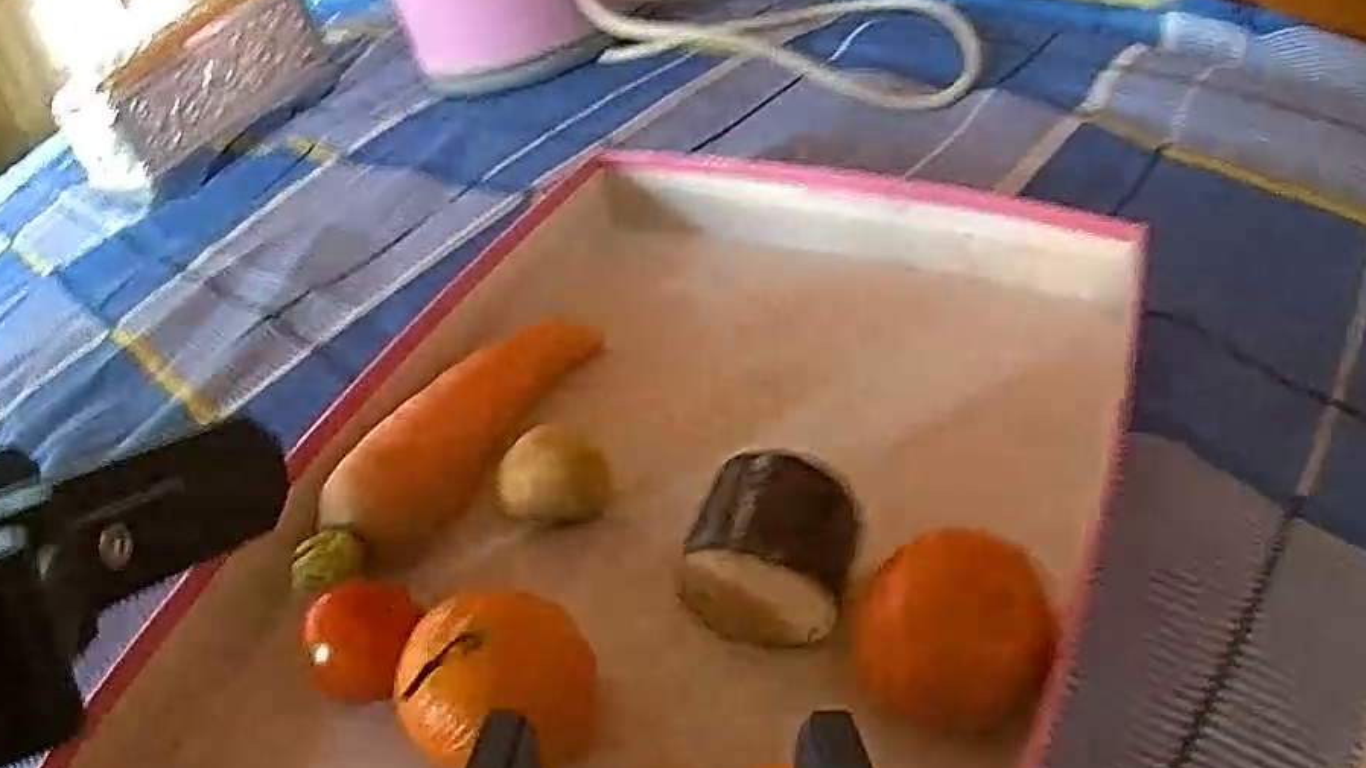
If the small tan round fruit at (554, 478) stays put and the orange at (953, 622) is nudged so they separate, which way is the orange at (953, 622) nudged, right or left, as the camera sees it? Right.
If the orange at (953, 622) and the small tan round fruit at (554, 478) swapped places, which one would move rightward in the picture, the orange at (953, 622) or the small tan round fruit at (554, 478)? The small tan round fruit.
